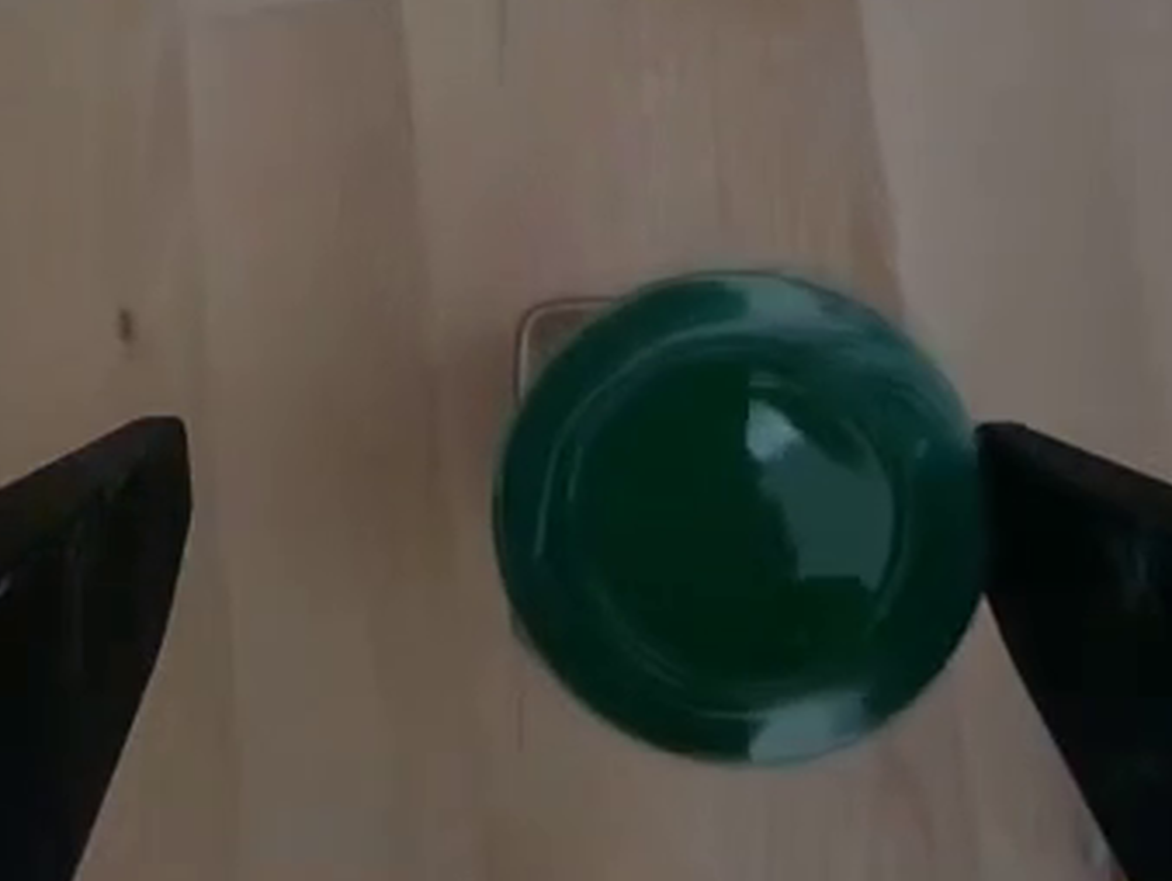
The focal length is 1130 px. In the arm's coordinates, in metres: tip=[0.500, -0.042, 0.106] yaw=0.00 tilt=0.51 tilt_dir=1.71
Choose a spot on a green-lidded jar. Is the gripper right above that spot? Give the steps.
Green-lidded jar: pixel (736, 487)
Where the gripper would land: (582, 475)
Gap right in the picture ≈ 0.013 m
Gap up in the picture ≈ -0.001 m
Picture right, in the arm's axes = (cos(yaw), sin(yaw)) = (cos(0.00), sin(0.00)) = (1.000, 0.000)
Picture up, in the arm's axes = (-sin(yaw), cos(yaw)) = (0.000, 1.000)
Move = gap right × picture right + gap up × picture up = 0.013 × (1.000, 0.000) + (-0.001) × (0.000, 1.000) = (0.013, -0.001) m
Target = tip + move = (0.500, -0.042) + (0.013, -0.001) = (0.513, -0.043) m
Length of the move = √(0.013² + (-0.001)²) = 0.013 m
Lined up (within 0.02 m)? 0.013 < 0.02, so yes
